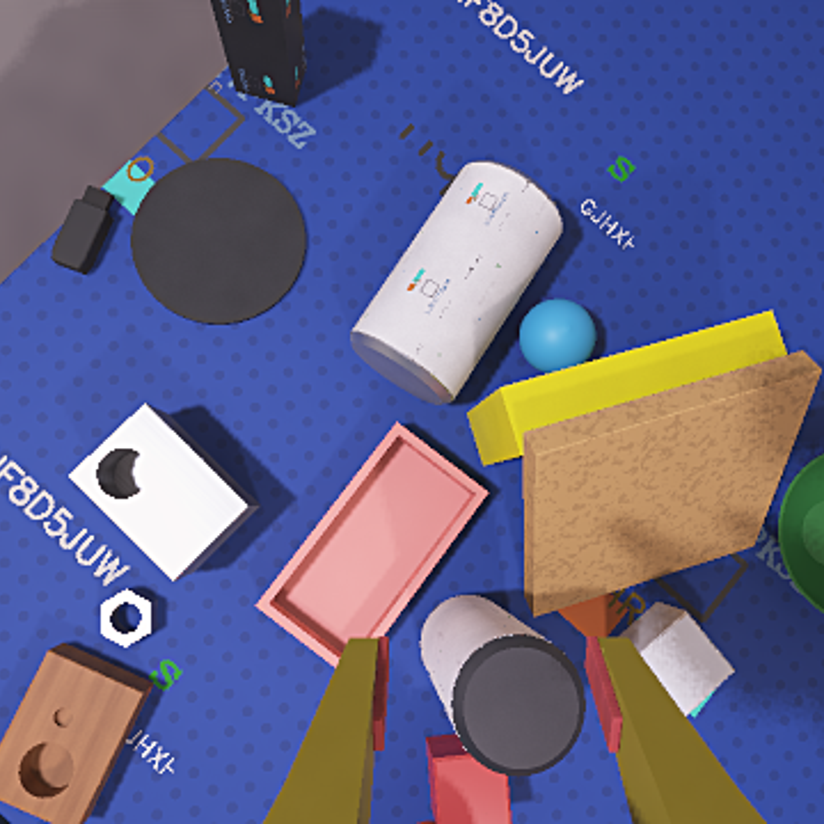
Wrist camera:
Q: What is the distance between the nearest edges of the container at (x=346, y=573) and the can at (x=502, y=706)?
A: approximately 1.7 cm
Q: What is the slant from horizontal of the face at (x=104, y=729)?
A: approximately 0 deg
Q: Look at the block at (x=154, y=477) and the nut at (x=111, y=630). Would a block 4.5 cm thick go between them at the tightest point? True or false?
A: false
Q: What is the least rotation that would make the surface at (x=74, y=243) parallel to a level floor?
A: approximately 1 deg
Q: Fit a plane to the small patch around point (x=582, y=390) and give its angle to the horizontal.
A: approximately 0 deg
